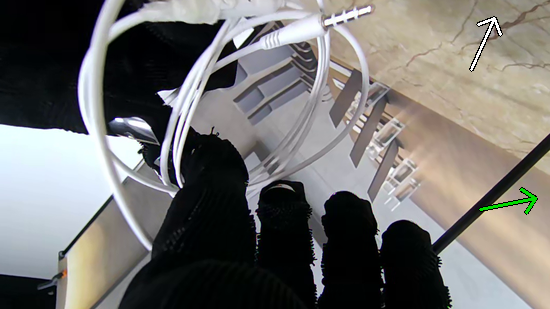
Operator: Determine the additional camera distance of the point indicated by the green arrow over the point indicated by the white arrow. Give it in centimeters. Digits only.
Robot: 14.5
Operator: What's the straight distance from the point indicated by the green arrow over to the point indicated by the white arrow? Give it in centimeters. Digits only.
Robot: 28.1
